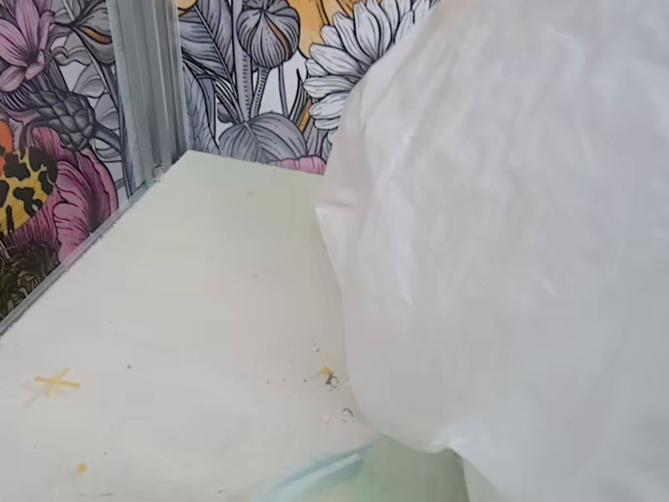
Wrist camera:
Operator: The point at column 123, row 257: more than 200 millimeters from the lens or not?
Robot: yep
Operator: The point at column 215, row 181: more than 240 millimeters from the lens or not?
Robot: yep
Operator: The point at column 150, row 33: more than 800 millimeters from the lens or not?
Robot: nope
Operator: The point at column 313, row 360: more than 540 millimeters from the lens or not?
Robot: nope
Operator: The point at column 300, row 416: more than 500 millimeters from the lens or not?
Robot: nope
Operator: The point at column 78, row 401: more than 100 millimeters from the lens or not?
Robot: yep
